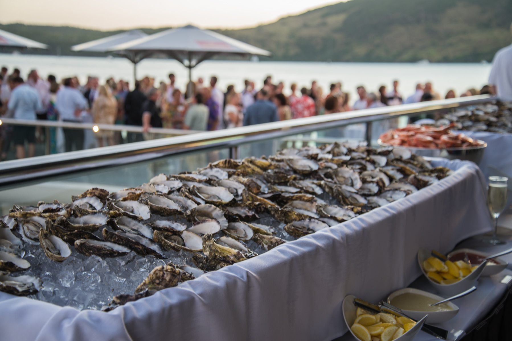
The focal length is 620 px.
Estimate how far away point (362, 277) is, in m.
1.582
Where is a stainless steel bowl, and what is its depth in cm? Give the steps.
Position in the image: (447, 152)
Edges: (377, 141), (482, 154)
Size in the image = √((482 - 377)² + (154 - 141)²) = 106 px
Physical size ≈ 41.8 cm
Depth = focal length × physical size / size in the image = 620 × 41.8 / 106 = 244.5 cm
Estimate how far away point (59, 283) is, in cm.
129.0
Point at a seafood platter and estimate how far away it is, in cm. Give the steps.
Position in the image: (435, 142)
Edges: (381, 135), (483, 149)
Size in the image = √((483 - 381)² + (149 - 135)²) = 103 px
Physical size ≈ 42.3 cm
Depth = focal length × physical size / size in the image = 620 × 42.3 / 103 = 254.6 cm
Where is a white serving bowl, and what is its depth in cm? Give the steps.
Position in the image: (430, 314)
Edges: (389, 295), (454, 316)
Size in the image = √((454 - 389)² + (316 - 295)²) = 68 px
Physical size ≈ 17.6 cm
Depth = focal length × physical size / size in the image = 620 × 17.6 / 68 = 160.5 cm
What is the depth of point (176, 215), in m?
1.494
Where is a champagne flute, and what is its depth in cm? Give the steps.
Position in the image: (496, 203)
Edges: (493, 244), (499, 176)
Size in the image = √((499 - 493)² + (244 - 176)²) = 68 px
Physical size ≈ 22.4 cm
Depth = focal length × physical size / size in the image = 620 × 22.4 / 68 = 204.2 cm
